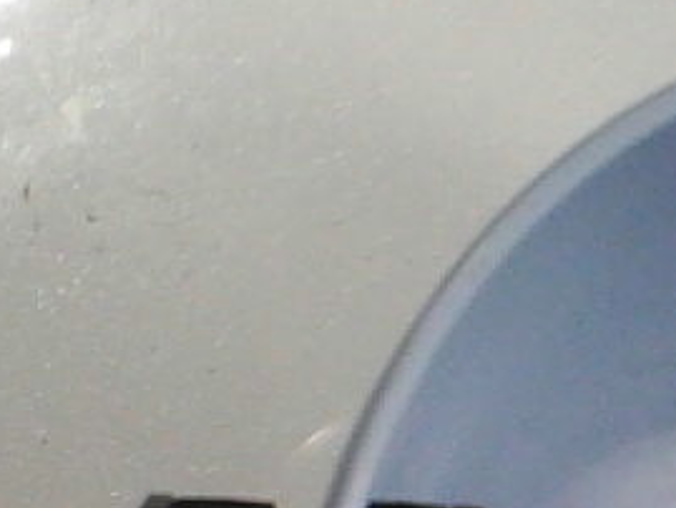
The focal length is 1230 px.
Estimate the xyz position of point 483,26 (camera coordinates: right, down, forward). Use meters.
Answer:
(0.029, -0.046, 0.251)

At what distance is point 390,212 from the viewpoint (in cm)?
23.9

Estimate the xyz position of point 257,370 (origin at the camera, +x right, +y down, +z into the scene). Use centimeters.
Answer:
(-1.5, 2.2, 22.9)

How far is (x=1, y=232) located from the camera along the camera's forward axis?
230 millimetres

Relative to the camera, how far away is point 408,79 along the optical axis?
0.247 meters

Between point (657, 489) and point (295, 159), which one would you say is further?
point (295, 159)

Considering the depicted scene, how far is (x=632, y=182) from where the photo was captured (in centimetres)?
13.6

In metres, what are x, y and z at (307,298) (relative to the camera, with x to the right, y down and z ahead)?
(-0.006, 0.008, 0.233)

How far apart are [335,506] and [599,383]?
0.058 meters

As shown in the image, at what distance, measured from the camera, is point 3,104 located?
0.773 feet

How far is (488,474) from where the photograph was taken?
0.504 ft

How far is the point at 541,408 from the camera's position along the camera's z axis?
15.4 cm

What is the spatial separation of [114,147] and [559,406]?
114mm

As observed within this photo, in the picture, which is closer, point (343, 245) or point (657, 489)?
point (657, 489)

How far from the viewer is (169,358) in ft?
0.746

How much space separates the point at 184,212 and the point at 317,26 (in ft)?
0.153

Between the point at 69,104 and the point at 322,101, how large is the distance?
0.161 feet

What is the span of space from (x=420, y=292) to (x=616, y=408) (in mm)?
80

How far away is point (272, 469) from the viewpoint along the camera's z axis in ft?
0.737
